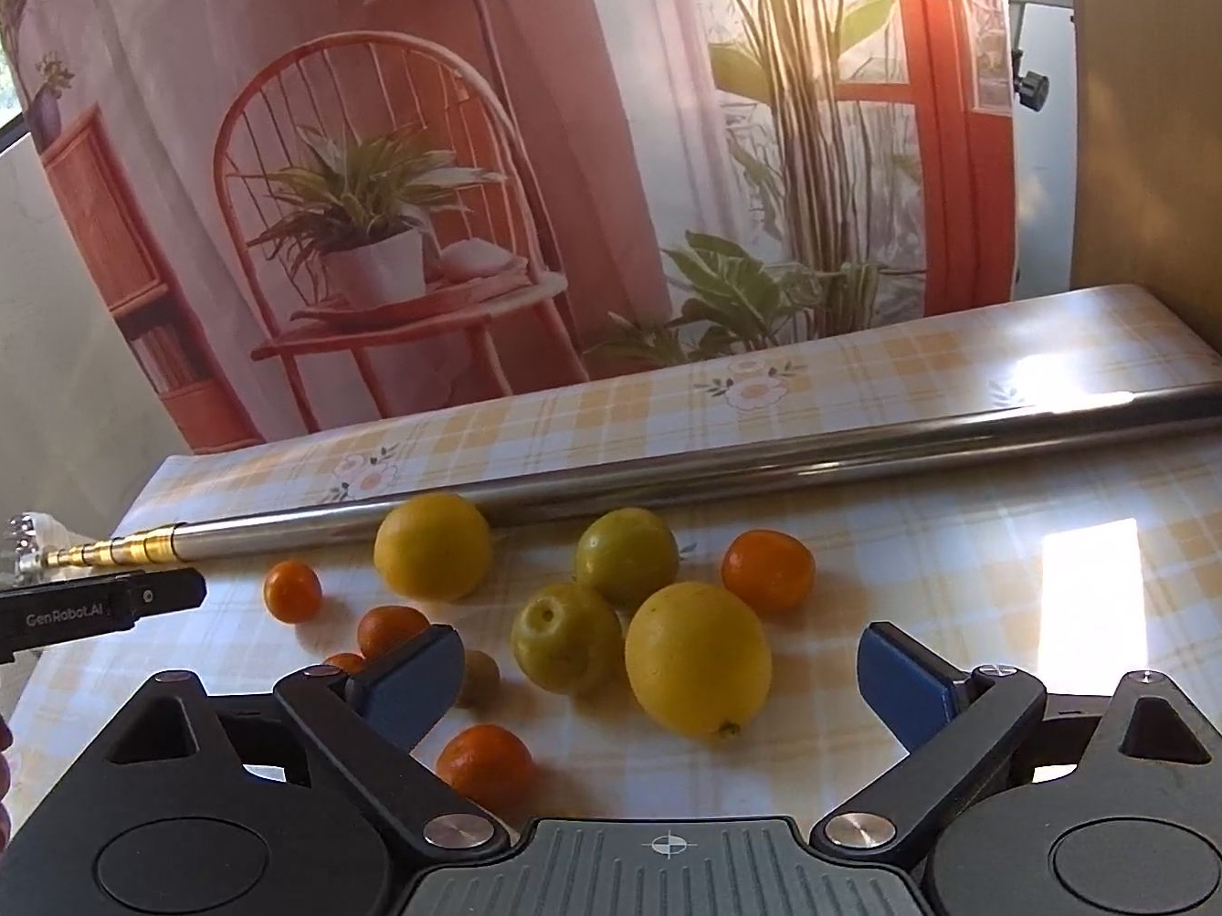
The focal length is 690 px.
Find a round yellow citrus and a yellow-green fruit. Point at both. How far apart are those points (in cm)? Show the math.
Round yellow citrus: at (430, 552), depth ≈ 32.1 cm
Yellow-green fruit: at (567, 630), depth ≈ 26.5 cm
Offset across the image ≈ 7.9 cm
Depth offset = 32.1 - 26.5 = 5.6 cm
Total distance = √(offset across the image² + depth offset²) = √(7.9² + 5.6²) = 9.7 cm
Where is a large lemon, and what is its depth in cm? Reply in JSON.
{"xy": [700, 663], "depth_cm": 23.3}
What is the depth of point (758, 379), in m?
0.442
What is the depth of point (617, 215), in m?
0.687
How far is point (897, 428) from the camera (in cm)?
33.0
